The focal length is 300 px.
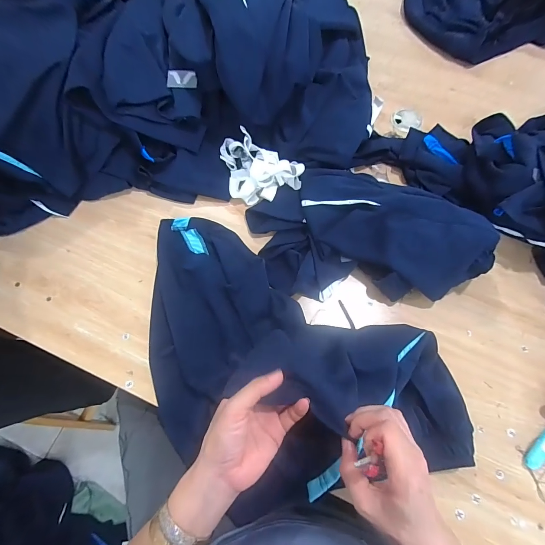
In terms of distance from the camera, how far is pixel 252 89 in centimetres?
48.3

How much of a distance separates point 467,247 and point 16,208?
0.739 meters

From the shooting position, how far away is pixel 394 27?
0.736 meters

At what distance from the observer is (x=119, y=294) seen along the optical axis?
51.4 centimetres

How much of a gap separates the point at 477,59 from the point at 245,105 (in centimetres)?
56.2

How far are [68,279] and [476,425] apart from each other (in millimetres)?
693

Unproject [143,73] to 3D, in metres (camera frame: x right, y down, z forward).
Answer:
(-0.219, -0.337, 0.525)

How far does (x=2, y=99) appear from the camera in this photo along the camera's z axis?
469mm

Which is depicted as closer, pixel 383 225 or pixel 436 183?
pixel 383 225

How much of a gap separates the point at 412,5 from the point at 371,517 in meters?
1.022

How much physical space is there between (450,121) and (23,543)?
1582 mm

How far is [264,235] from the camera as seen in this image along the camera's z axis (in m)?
0.552

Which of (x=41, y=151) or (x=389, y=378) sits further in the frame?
(x=41, y=151)

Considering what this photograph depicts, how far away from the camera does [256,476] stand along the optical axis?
27.7 cm

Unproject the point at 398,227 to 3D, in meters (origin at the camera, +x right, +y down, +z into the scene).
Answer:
(0.195, -0.068, 0.469)

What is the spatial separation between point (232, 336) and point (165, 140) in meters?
0.362

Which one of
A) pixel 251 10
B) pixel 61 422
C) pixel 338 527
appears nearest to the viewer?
pixel 338 527

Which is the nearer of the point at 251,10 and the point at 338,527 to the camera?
the point at 338,527

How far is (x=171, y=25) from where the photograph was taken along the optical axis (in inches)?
20.55

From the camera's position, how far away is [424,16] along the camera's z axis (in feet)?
2.430

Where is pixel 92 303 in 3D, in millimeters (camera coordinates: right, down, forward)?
(-300, 52, 506)

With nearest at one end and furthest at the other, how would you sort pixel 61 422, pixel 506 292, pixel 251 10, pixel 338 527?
1. pixel 338 527
2. pixel 251 10
3. pixel 506 292
4. pixel 61 422

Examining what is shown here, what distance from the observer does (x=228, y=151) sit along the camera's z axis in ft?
1.826
